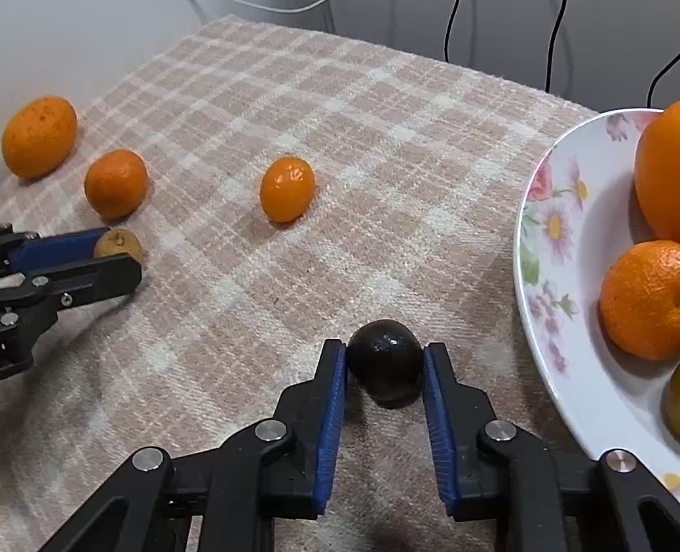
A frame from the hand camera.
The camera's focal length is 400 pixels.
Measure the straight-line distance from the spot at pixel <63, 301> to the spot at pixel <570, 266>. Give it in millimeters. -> Measured in 3D, the distance from the spot at pixel <63, 301> to the spot at pixel <570, 266> is 183 mm.
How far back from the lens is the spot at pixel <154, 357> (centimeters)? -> The camera sees the spot at pixel <154, 357> at a depth of 14.9 cm.
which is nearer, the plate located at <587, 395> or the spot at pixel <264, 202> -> Between the plate located at <587, 395> and the spot at pixel <264, 202>, the lens is nearest to the plate located at <587, 395>.
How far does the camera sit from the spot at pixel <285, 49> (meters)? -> Looking through the camera, the spot at pixel <285, 49> is about 0.275 m away.
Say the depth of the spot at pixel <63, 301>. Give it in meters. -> The spot at pixel <63, 301> sits 0.131 m from the camera.
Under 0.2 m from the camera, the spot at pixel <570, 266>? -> Yes
